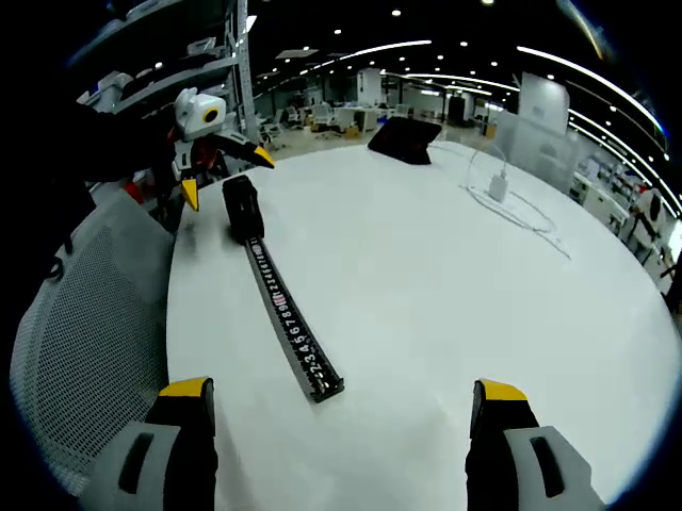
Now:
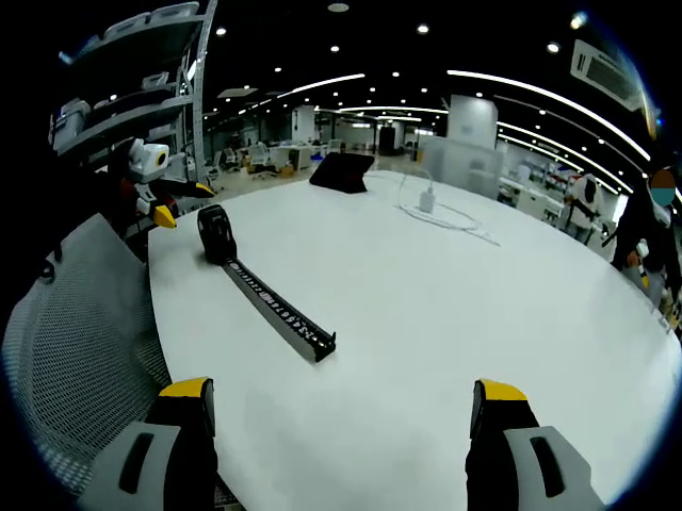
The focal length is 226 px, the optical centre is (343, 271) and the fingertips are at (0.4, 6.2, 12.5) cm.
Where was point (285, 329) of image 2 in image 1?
[286, 336]
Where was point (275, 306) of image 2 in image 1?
[286, 311]
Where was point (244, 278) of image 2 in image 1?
[262, 268]
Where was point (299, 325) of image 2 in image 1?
[300, 333]
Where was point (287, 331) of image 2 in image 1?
[287, 339]
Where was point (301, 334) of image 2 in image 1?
[299, 345]
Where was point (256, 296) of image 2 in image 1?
[269, 294]
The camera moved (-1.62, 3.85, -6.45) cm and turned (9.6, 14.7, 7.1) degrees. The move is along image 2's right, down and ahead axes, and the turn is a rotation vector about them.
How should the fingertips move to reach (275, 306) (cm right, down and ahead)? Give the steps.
Match in image 1: (286, 311)
Lens distortion: small
Corrected for the turn = (286, 311) rotated by (-9.6, -14.7, -7.1) degrees = (223, 370)
Shift in y = 370 − 306 = 64 px
Pixels from centre = 370 − 271 = 99 px
Depth = (focal length × move down − pixels from centre × move ahead) / shift = (226 × 3.85 − 99 × (-6.45)) / 64 = (870.1 − (-638.55)) / 64 = 1508.65 / 64 = 23.6 cm
Right of the camera ≈ -7.4 cm
Down from the camera ≈ 3.7 cm
From the fingertips = (right, down, depth) − fingertips = (-7.4, 3.7, 23.6) − (0.4, 6.2, 12.5) = (-7.8, -2.5, 11.1) cm
Would the fingertips close on that exact spot? no
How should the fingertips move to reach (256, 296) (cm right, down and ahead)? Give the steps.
Match in image 1: (269, 294)
Lens distortion: small
Corrected for the turn = (269, 294) rotated by (-9.6, -14.7, -7.1) degrees = (199, 354)
Shift in y = 354 − 296 = 58 px
Pixels from centre = 354 − 271 = 83 px
Depth = (focal length × move down − pixels from centre × move ahead) / shift = (226 × 3.85 − 83 × (-6.45)) / 58 = (870.1 − (-535.35)) / 58 = 1405.45 / 58 = 24.2 cm
Right of the camera ≈ -9.9 cm
Down from the camera ≈ 2.8 cm
From the fingertips = (right, down, depth) − fingertips = (-9.9, 2.8, 24.2) − (0.4, 6.2, 12.5) = (-10.3, -3.4, 11.7) cm
Would the fingertips close on that exact spot? no
